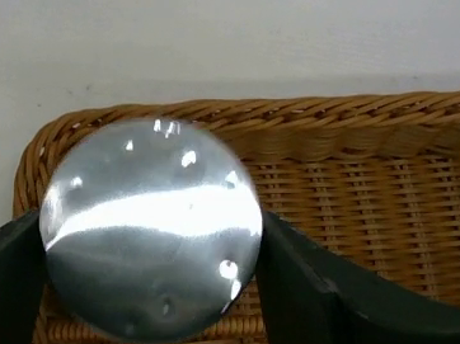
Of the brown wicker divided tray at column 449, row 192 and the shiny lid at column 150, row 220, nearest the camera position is the shiny lid.
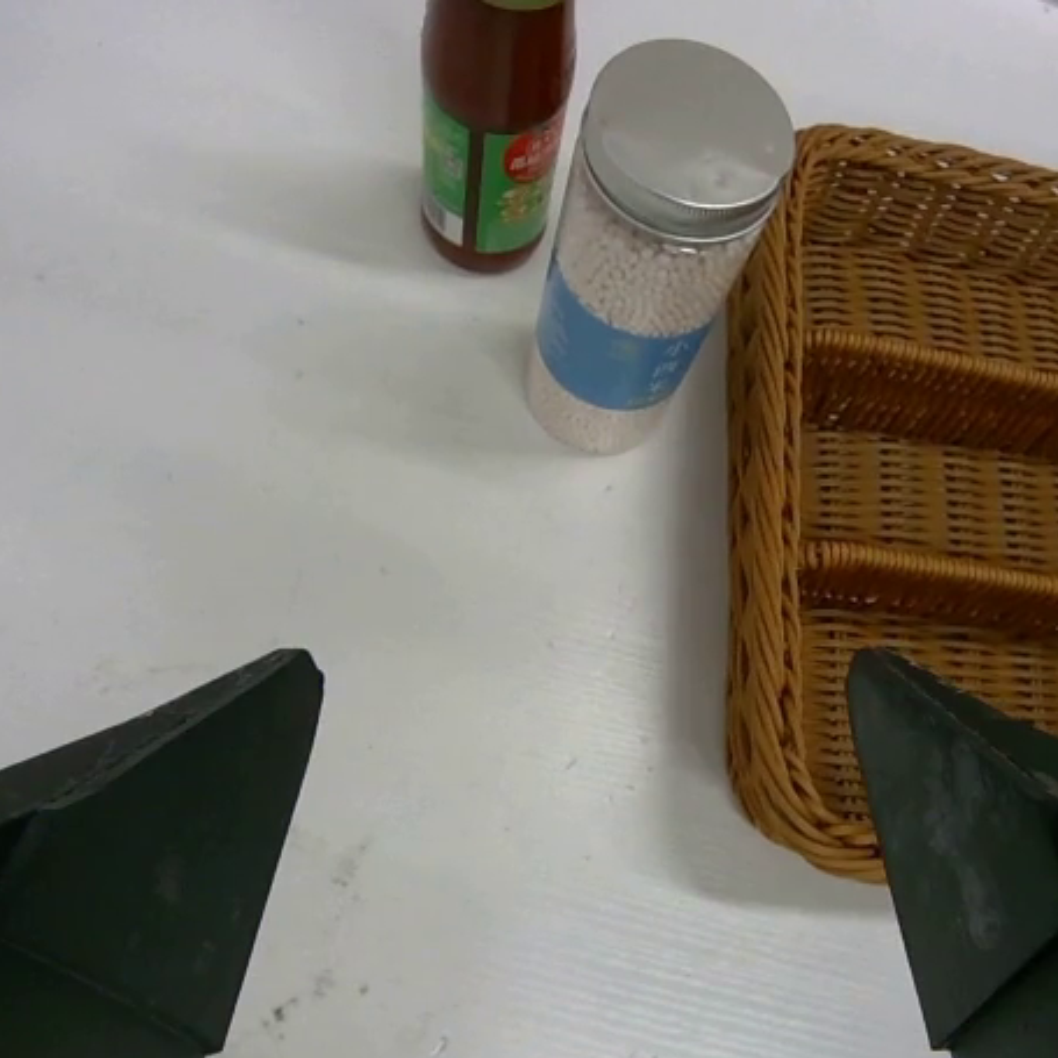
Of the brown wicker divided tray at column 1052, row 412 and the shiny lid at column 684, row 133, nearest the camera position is the shiny lid.
